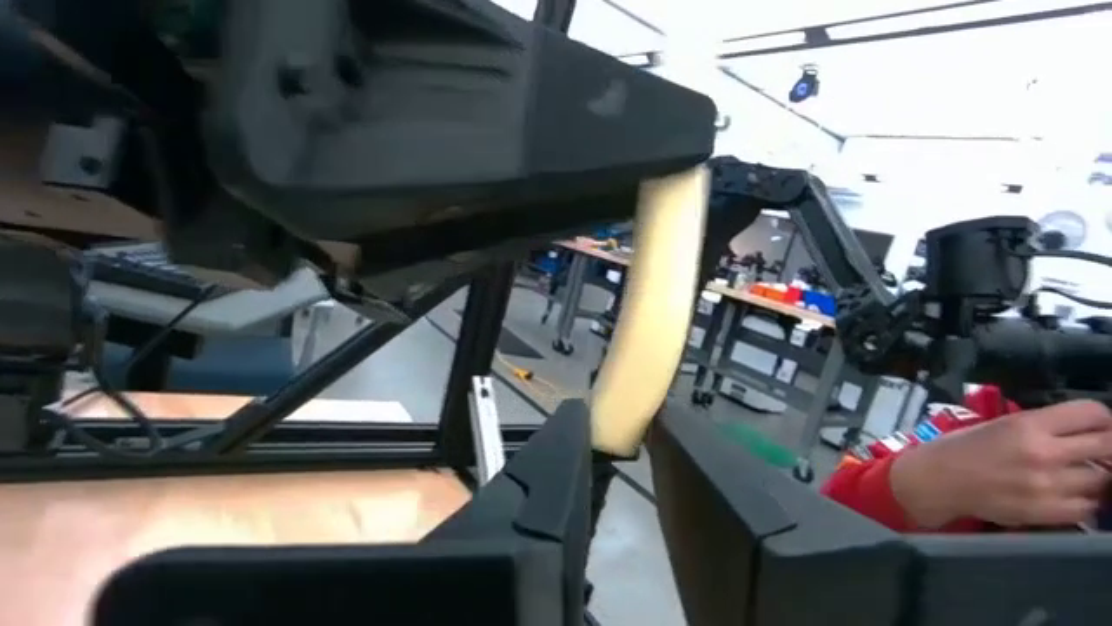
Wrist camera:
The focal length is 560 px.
Question: Edge to edge, how wide is the pale yellow flat utensil handle?
Answer: roughly 12 mm

Question: Can u tell how long the pale yellow flat utensil handle is
Answer: roughly 53 mm

